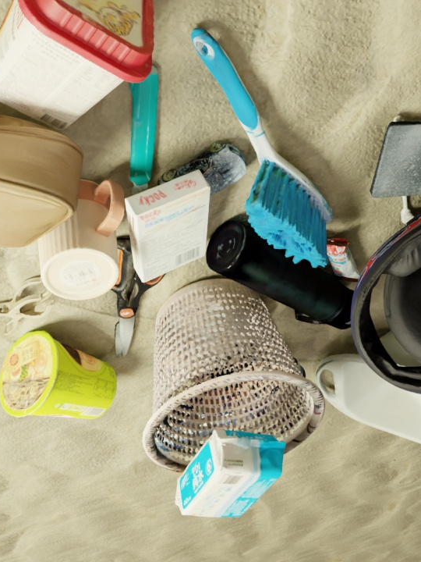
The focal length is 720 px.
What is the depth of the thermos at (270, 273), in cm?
93.8
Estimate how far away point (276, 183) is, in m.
0.74
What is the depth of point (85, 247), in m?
0.72
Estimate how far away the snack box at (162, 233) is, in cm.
79.3
